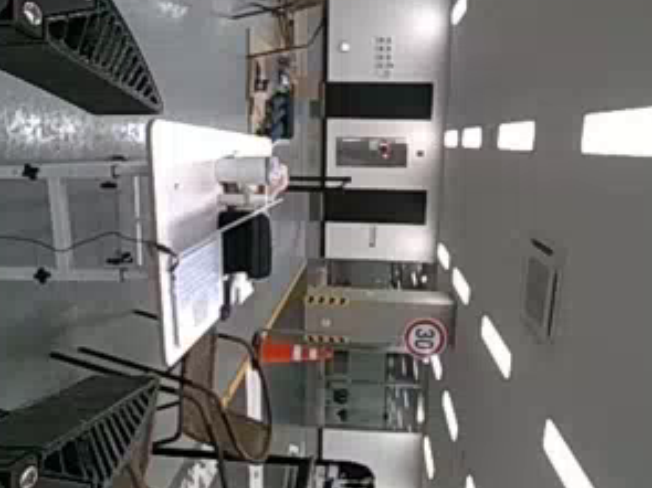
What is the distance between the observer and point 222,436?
2067mm

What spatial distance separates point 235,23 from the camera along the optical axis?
3998 millimetres

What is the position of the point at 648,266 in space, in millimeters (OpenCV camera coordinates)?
(1754, 121, 2548)

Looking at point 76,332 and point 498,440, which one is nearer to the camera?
point 76,332

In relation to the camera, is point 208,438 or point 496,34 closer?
point 208,438

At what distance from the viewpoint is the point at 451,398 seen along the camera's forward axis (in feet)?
25.619

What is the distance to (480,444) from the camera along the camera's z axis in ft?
19.423

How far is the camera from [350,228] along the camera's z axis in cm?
969.1

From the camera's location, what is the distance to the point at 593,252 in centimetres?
316.3

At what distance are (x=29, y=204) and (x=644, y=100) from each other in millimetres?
3059

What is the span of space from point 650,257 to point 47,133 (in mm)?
2939

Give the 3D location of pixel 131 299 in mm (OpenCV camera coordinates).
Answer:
(-979, 279, 2423)

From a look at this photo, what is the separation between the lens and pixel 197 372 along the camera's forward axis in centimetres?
221.9

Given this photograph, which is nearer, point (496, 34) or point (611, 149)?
point (611, 149)

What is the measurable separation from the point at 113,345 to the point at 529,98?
13.709 ft

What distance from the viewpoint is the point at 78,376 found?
1987mm

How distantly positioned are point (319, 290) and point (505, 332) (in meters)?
3.675

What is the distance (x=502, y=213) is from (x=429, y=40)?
16.837 feet

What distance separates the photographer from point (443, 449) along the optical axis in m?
8.359

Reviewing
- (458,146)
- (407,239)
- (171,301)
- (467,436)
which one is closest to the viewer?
(171,301)

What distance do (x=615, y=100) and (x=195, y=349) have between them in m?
2.888

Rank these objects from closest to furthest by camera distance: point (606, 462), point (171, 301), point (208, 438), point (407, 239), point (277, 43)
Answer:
point (171, 301) < point (208, 438) < point (606, 462) < point (277, 43) < point (407, 239)

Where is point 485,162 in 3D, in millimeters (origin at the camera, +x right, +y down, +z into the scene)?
(2034, -1046, 6071)
